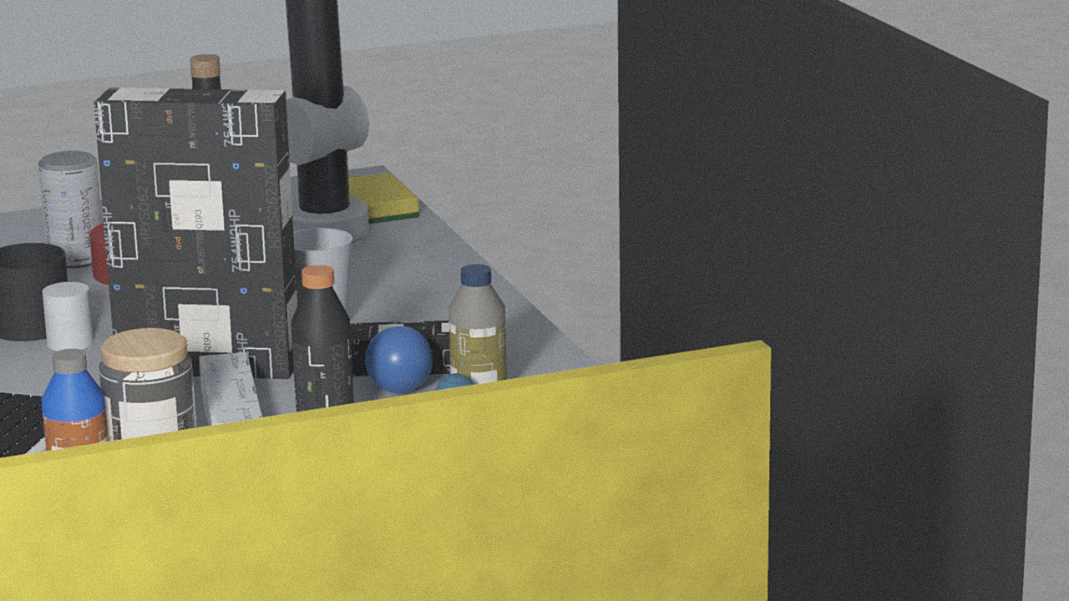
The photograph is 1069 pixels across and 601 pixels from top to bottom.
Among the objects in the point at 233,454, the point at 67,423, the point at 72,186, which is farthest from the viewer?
the point at 72,186

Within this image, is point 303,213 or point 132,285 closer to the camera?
point 132,285

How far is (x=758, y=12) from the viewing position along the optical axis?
2891 millimetres

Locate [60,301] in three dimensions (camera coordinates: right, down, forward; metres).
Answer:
(-0.490, 0.001, 2.635)

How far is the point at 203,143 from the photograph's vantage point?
249.2 cm

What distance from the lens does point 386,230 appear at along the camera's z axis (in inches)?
118.19

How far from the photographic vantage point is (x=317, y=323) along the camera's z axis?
2.375 meters

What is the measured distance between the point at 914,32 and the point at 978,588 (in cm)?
498.1

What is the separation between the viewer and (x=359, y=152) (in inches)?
251.59

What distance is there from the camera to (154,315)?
256.3 cm

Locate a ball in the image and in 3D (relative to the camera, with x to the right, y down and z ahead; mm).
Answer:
[398, 359], at (-132, 57, 2490)

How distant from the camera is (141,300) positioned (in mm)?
2559

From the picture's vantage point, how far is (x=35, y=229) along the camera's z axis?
3033mm

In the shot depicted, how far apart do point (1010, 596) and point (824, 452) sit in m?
0.402

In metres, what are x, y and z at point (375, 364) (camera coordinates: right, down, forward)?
(-0.156, 0.063, 2.498)

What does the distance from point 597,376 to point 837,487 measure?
78.5cm

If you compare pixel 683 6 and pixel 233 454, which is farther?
pixel 683 6

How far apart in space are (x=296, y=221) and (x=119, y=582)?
944mm

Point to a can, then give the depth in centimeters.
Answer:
(70,203), 286.7 centimeters
